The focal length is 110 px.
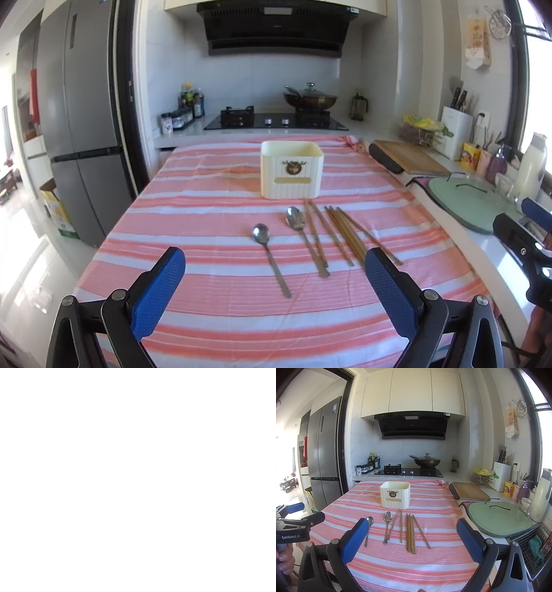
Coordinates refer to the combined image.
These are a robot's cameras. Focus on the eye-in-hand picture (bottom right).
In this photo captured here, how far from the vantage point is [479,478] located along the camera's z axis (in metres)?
0.844

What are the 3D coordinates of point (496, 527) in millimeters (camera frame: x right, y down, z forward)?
(328, 181, 293)

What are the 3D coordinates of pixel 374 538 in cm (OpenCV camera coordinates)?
(-15.5, 22.7, 35.4)

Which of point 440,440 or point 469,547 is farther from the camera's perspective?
point 440,440

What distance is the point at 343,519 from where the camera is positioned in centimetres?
43.7

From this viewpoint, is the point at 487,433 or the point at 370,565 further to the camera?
the point at 487,433

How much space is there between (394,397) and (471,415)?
34.71 inches

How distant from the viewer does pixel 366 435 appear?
1.273 m

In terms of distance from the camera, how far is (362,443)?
120.2 centimetres

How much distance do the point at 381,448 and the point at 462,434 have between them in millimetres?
1146

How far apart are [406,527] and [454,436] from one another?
55.13 inches

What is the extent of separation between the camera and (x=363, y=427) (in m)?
1.175

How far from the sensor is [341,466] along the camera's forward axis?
95.4 centimetres

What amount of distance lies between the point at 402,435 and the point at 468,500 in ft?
3.866

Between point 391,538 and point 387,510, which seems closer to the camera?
point 391,538

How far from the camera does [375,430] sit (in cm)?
143.9

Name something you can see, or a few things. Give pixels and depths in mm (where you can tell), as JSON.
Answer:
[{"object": "white bottle", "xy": [541, 494]}, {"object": "wok", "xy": [426, 462], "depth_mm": 1119}, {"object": "wooden cutting board", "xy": [471, 493], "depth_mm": 623}, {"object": "green mat", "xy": [499, 518], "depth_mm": 347}]

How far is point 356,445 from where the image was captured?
3.532 feet
